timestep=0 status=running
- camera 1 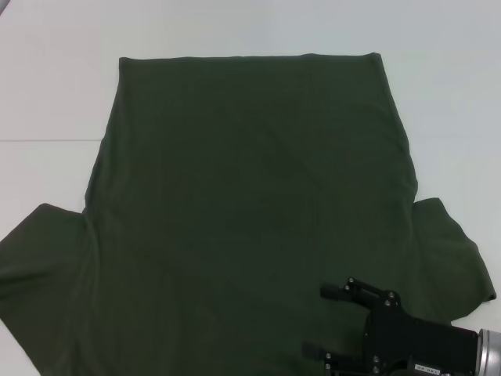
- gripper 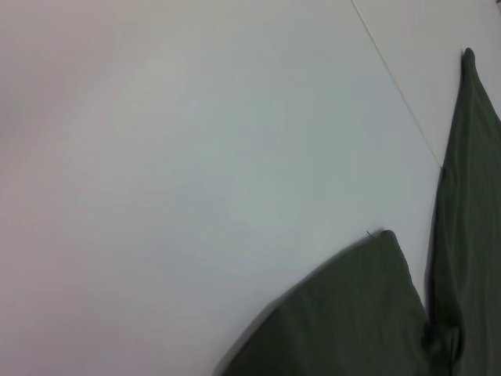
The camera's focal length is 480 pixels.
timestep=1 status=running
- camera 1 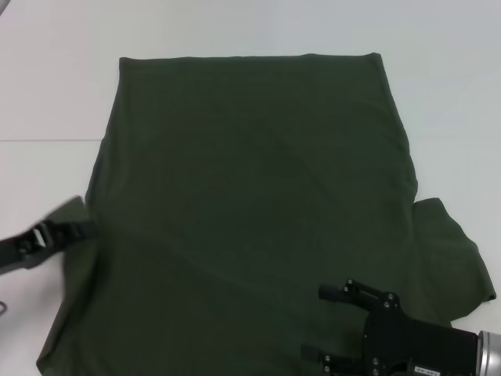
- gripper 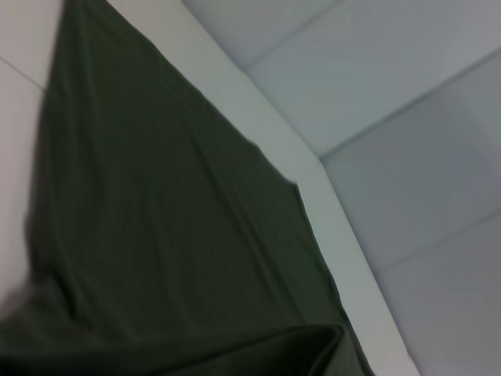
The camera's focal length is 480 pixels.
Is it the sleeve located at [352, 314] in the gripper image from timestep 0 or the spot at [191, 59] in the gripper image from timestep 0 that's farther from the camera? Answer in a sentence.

Of the sleeve located at [352, 314] in the gripper image from timestep 0 and the spot at [191, 59] in the gripper image from timestep 0, the one with the larger depth is the sleeve located at [352, 314] in the gripper image from timestep 0.

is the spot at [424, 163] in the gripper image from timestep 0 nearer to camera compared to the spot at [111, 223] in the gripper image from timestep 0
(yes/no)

No.

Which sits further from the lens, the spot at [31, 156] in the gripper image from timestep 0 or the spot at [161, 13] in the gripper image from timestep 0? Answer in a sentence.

Depth comparison of the spot at [161, 13] in the gripper image from timestep 0 and the spot at [31, 156] in the gripper image from timestep 0: the farther is the spot at [161, 13] in the gripper image from timestep 0.

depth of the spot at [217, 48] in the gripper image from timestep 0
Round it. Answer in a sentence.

As far as I can tell, the spot at [217, 48] in the gripper image from timestep 0 is 23 centimetres from the camera.

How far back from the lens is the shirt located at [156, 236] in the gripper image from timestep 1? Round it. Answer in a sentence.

From the lens, the shirt located at [156, 236] in the gripper image from timestep 1 is about 36 centimetres away.

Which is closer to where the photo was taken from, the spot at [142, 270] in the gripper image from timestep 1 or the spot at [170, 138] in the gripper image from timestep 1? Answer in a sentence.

Of the spot at [142, 270] in the gripper image from timestep 1 and the spot at [170, 138] in the gripper image from timestep 1, the lower depth value goes to the spot at [142, 270] in the gripper image from timestep 1.

